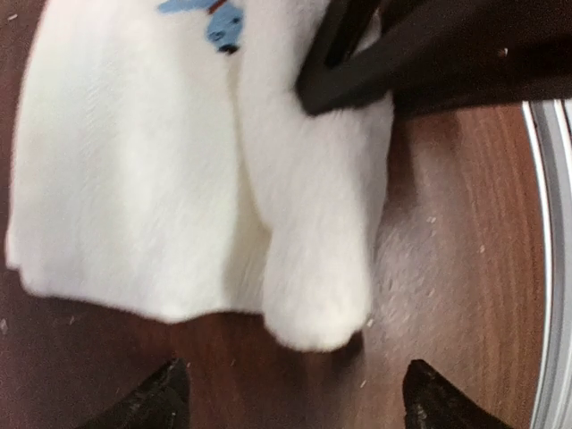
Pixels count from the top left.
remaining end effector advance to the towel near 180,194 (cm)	3.5
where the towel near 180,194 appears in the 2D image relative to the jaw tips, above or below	above
